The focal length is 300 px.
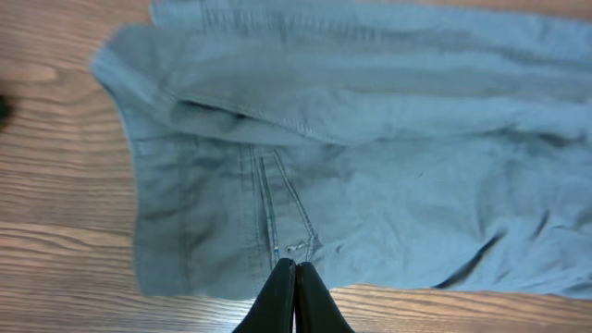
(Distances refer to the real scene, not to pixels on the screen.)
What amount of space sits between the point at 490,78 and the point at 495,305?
0.233 metres

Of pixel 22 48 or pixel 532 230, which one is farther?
pixel 532 230

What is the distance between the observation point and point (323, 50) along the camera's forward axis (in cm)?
25.9

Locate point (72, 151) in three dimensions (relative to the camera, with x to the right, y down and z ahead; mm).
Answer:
(-178, -13, 236)

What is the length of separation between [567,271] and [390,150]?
0.227 m

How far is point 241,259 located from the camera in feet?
0.834

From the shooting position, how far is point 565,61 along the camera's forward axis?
298 mm

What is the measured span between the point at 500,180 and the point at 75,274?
390mm

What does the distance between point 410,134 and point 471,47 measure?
0.345 ft

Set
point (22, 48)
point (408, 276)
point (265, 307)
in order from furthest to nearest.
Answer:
point (408, 276) → point (22, 48) → point (265, 307)

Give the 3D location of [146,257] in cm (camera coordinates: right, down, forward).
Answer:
(-12.5, 7.5, 24.9)

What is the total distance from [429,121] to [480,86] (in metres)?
0.063

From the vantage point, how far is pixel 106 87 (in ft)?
0.770

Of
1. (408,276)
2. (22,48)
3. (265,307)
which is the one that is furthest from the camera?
(408,276)

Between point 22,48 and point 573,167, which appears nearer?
point 22,48

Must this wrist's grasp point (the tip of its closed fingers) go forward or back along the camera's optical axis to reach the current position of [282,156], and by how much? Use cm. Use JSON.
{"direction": "forward", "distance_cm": 16.4}

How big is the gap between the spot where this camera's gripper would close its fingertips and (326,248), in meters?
0.175

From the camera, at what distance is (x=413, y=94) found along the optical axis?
0.265m

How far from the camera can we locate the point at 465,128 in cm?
28.1

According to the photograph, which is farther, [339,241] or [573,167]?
[573,167]

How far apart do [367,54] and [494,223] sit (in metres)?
0.202

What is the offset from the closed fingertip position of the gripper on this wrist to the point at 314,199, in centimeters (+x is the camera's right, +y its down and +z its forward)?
(1.6, -0.6, 16.6)

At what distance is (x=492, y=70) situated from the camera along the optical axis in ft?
0.937

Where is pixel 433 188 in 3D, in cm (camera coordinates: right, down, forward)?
(12.8, 2.0, 28.2)

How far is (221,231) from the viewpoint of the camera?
25.2cm

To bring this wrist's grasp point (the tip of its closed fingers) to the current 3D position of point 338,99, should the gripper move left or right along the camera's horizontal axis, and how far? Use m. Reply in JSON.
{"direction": "right", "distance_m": 0.036}

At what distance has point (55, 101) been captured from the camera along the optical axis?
0.232 m
